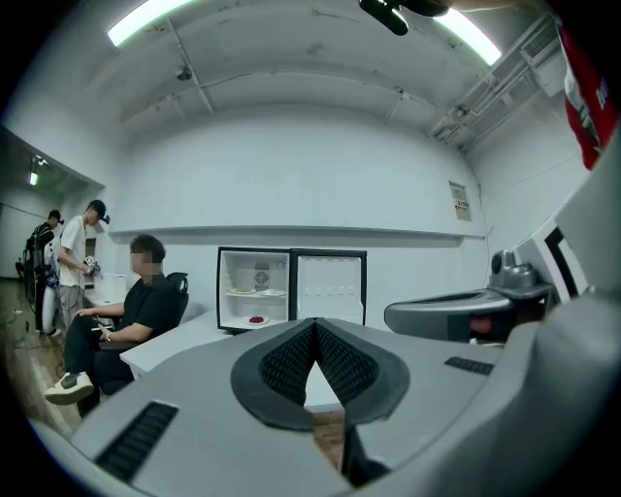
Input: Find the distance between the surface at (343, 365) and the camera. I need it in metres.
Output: I'd estimate 0.073 m.
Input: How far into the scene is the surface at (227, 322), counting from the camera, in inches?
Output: Somewhere near 28.0 in.
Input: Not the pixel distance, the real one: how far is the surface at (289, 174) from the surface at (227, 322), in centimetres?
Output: I'd say 127.4 cm.
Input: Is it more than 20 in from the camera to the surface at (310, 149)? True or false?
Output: true
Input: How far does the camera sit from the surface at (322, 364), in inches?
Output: 3.6 in or so.
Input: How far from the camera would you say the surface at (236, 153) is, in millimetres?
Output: Depth: 1264 mm.
